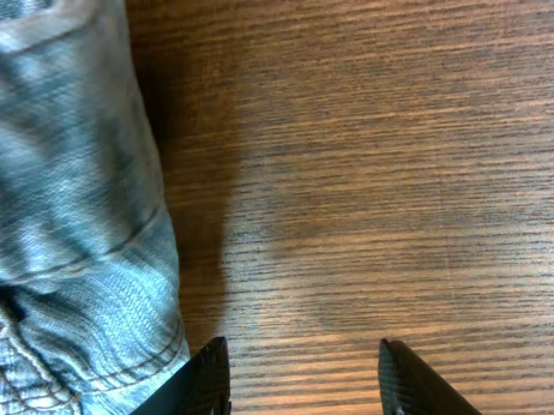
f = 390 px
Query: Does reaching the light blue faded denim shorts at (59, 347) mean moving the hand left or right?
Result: Left.
